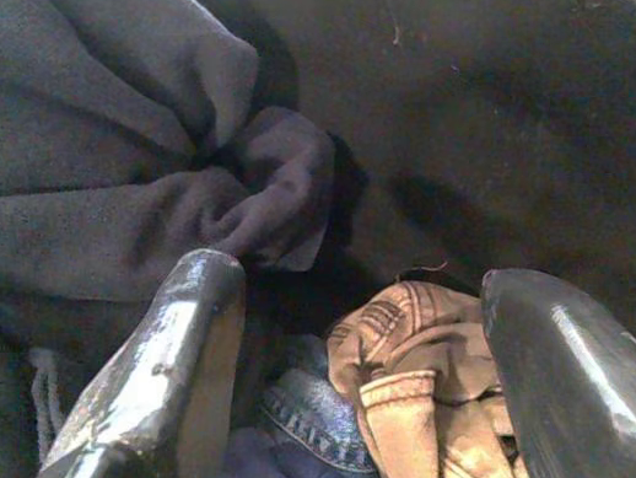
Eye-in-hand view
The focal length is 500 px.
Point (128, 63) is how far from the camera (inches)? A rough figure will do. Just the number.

6

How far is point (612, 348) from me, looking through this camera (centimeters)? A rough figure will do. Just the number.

7

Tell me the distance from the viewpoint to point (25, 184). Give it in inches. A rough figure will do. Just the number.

5

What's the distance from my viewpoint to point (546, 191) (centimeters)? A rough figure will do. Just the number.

19

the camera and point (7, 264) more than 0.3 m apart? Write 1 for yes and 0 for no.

0

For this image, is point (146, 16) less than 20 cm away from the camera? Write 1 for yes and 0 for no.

1

